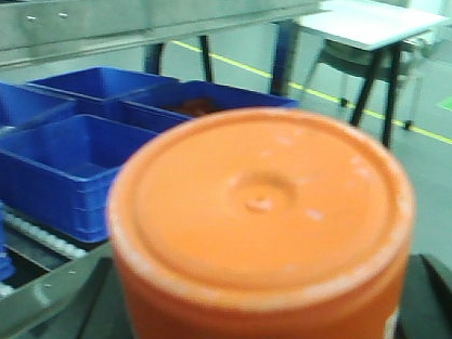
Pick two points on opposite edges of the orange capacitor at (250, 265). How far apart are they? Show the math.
Actual size: about 4.2 cm
Opposite edges: (116, 265), (405, 265)
Apparent size = 405 - 116 = 289 px
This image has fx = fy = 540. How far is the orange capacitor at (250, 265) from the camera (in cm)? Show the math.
Distance from the camera = focal length * actual size / apparent size = 540 * 4.2 / 289 = 7.8 cm
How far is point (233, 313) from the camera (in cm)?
6.9
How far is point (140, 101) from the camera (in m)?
1.741
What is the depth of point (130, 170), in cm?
9.0
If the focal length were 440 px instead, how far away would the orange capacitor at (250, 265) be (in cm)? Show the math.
Distance from the camera = focal length * actual size / apparent size = 440 * 4.2 / 289 = 6.4 cm
